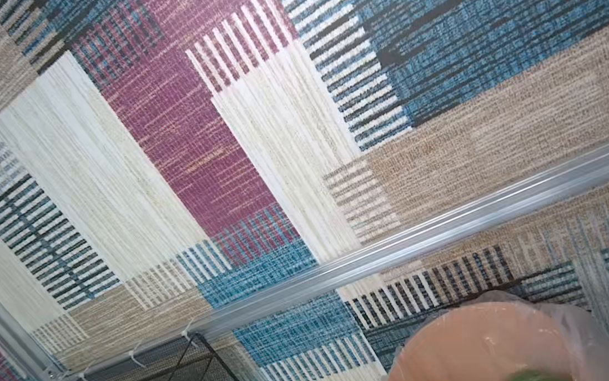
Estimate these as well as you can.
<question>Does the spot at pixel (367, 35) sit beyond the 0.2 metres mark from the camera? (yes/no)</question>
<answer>yes</answer>
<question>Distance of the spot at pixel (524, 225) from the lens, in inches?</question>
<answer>~18.1 inches</answer>
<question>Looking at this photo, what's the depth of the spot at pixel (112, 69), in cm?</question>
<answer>~49.6 centimetres</answer>
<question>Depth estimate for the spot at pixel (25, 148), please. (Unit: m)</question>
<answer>~0.587 metres</answer>
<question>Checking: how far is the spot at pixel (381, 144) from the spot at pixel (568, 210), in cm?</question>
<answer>~24.5 centimetres</answer>
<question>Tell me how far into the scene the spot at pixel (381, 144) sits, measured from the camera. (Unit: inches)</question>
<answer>~18.7 inches</answer>
